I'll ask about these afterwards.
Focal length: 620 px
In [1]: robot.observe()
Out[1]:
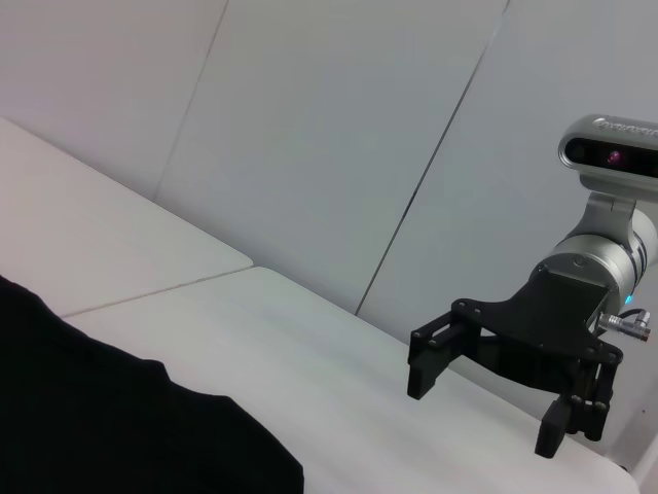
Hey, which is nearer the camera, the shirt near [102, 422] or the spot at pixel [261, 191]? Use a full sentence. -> Between the shirt near [102, 422] and the spot at pixel [261, 191], the one more in the foreground is the shirt near [102, 422].
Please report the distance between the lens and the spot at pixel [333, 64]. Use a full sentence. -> The spot at pixel [333, 64] lies at roughly 0.854 meters from the camera.
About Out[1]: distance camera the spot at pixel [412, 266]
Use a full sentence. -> The distance from the camera to the spot at pixel [412, 266] is 0.851 meters.
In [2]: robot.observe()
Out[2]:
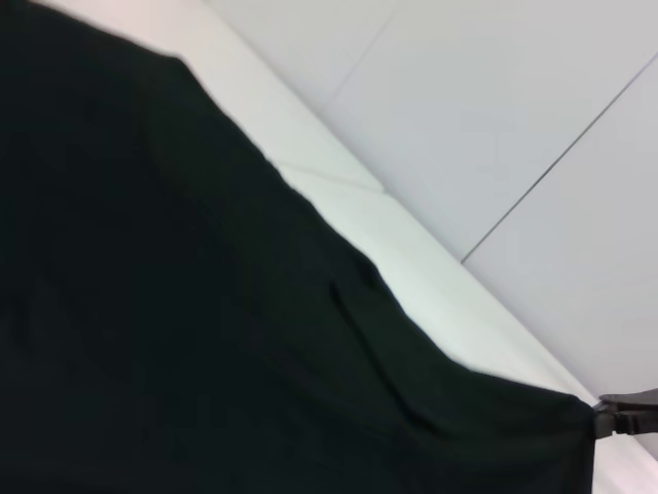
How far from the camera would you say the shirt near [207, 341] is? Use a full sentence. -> Measured from the camera, the shirt near [207, 341] is 0.379 meters away.
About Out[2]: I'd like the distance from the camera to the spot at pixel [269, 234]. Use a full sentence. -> The camera sees the spot at pixel [269, 234] at a depth of 0.563 meters.
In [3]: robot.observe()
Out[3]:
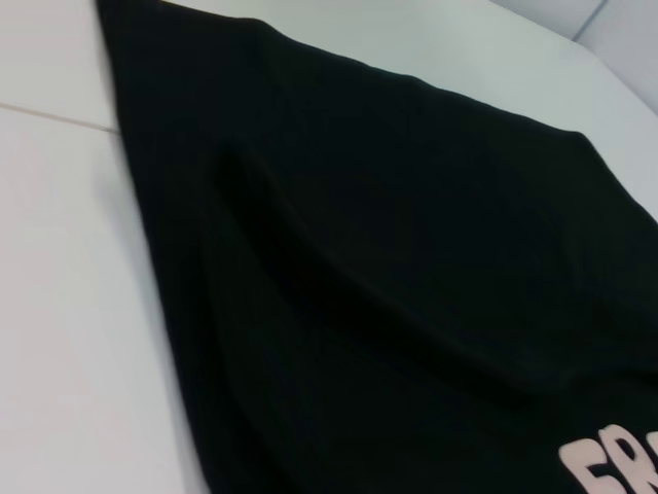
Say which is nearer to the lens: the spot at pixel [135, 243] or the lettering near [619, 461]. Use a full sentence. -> Depth-wise, of the spot at pixel [135, 243] and the lettering near [619, 461], the nearer is the spot at pixel [135, 243].
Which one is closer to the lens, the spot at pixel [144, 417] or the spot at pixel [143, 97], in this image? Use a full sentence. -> Looking at the spot at pixel [144, 417] and the spot at pixel [143, 97], what sits nearer the lens is the spot at pixel [144, 417].
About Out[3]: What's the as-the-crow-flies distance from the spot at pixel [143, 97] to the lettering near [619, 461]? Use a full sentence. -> The straight-line distance between the spot at pixel [143, 97] and the lettering near [619, 461] is 0.313 meters.
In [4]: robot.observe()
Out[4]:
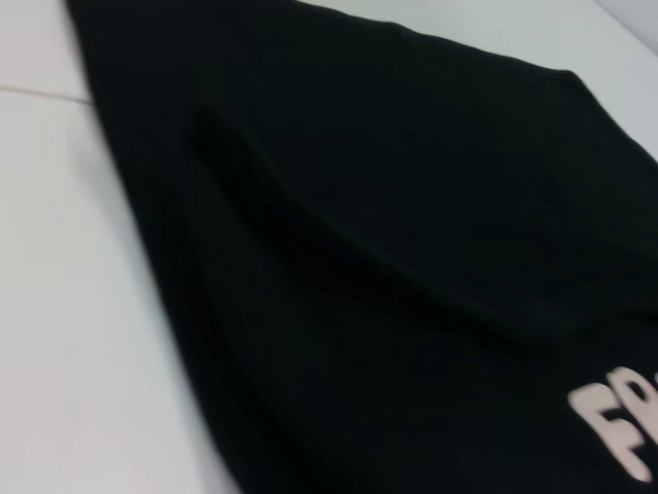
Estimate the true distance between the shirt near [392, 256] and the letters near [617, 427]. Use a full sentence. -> The vector from the shirt near [392, 256] to the letters near [617, 427] has a length of 0.134 meters.
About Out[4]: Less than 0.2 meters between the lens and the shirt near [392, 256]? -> no
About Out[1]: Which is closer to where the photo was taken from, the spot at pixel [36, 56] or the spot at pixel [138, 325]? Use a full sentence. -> Looking at the spot at pixel [36, 56] and the spot at pixel [138, 325], what sits nearer the lens is the spot at pixel [138, 325].
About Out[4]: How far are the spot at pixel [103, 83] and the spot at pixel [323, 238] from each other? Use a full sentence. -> The vector from the spot at pixel [103, 83] to the spot at pixel [323, 238] has a length of 0.138 meters.
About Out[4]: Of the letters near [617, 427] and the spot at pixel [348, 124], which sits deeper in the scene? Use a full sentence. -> Ranking the letters near [617, 427] and the spot at pixel [348, 124] by depth, the farther comes out as the spot at pixel [348, 124].
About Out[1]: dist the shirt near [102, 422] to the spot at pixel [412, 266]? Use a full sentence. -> A string stretched from the shirt near [102, 422] to the spot at pixel [412, 266] would measure 0.507 meters.
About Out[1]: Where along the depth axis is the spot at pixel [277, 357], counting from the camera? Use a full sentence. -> The camera is separated from the spot at pixel [277, 357] by 0.653 meters.
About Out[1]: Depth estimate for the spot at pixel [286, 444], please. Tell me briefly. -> The spot at pixel [286, 444] sits 0.512 meters from the camera.
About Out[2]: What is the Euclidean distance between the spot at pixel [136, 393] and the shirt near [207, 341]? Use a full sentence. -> In the real scene, the spot at pixel [136, 393] and the shirt near [207, 341] are separated by 0.076 meters, point to point.
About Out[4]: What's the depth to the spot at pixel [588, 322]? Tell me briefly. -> The depth of the spot at pixel [588, 322] is 0.353 meters.
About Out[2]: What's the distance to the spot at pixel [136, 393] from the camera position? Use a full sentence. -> Looking through the camera, the spot at pixel [136, 393] is about 0.308 meters away.
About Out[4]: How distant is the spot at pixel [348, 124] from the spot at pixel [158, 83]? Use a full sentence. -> Between the spot at pixel [158, 83] and the spot at pixel [348, 124], the distance is 0.119 meters.
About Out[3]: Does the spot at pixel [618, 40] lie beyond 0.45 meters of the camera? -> yes
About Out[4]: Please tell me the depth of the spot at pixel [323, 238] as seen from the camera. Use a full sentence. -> Measured from the camera, the spot at pixel [323, 238] is 0.297 meters away.
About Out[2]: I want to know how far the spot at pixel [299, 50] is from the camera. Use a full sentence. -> As far as I can tell, the spot at pixel [299, 50] is 1.123 meters from the camera.
